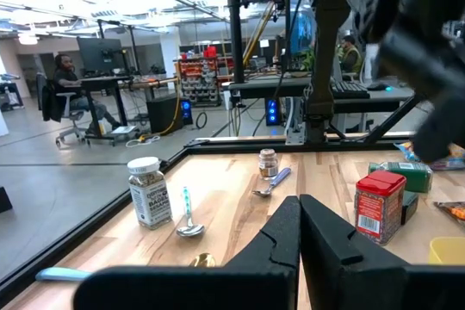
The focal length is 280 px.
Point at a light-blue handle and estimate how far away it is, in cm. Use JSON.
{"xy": [285, 171], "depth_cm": 61.7}
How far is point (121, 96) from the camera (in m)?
4.676
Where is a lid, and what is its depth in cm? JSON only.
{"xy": [145, 164], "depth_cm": 42.2}
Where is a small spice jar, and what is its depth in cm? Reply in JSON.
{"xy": [147, 182], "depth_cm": 42.7}
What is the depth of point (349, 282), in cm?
5.5
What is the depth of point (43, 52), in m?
4.840
